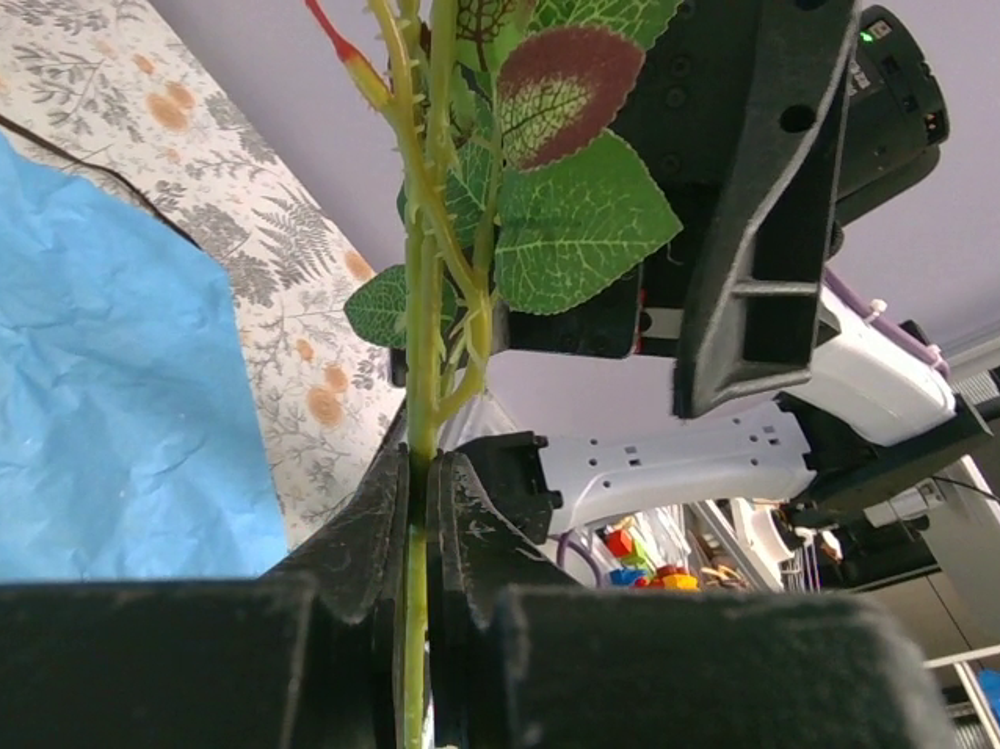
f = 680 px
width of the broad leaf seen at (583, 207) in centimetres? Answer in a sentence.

The true width of the broad leaf seen at (583, 207) is 3 cm.

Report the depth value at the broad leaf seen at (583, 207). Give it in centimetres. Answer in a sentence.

The depth of the broad leaf seen at (583, 207) is 12 cm.

